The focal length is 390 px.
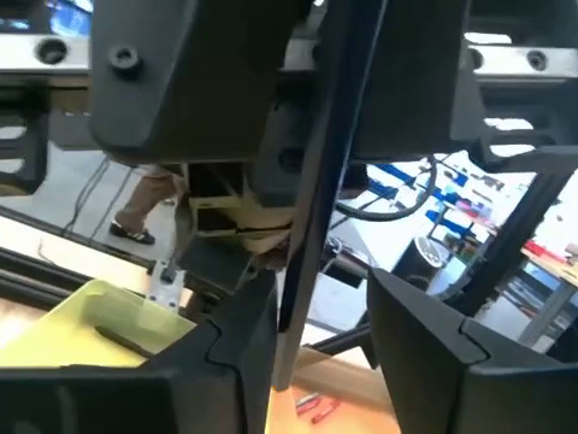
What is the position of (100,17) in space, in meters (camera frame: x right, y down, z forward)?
(-0.035, -0.037, 0.073)

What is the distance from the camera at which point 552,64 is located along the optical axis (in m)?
0.109

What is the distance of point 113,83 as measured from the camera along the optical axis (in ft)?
0.230

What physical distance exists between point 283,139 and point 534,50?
7.7cm

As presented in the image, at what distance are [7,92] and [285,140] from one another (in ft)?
0.213

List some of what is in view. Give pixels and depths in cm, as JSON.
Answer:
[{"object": "black pencil", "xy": [317, 157], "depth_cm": 7.5}]

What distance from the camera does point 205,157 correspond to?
0.244ft

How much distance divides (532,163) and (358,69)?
6.9cm

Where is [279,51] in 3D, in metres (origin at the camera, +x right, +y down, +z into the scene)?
(-0.001, -0.027, 0.063)

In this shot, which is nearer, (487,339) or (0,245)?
(487,339)

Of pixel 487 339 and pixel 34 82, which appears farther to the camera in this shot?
pixel 34 82

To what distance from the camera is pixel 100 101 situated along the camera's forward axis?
0.069 m

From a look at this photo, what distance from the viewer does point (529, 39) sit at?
12.6 centimetres

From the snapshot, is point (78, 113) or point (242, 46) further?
point (78, 113)

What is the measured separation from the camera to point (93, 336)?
1.574 feet

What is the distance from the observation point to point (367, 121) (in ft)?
0.240

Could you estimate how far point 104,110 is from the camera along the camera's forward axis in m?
0.069
